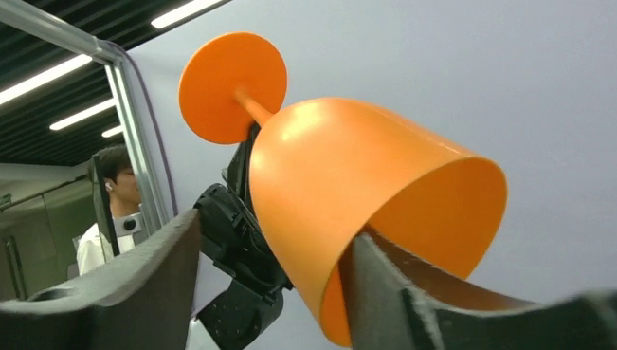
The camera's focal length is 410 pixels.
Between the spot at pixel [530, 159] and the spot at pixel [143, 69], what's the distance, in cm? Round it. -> 72 cm
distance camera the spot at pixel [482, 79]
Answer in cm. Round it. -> 69 cm
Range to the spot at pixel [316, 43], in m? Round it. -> 0.73 m
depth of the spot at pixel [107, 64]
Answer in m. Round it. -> 0.80 m
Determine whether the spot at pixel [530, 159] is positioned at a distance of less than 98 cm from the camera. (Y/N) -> Y
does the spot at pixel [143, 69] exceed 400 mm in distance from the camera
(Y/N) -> Y
